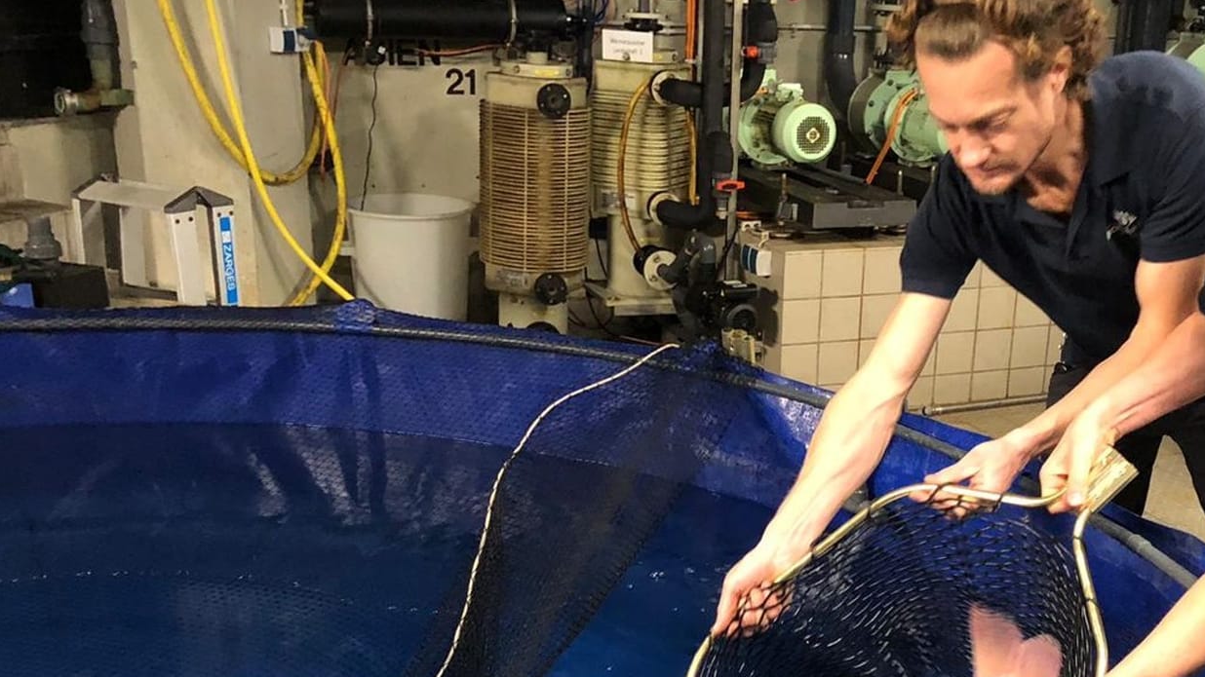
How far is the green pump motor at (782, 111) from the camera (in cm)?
411.3
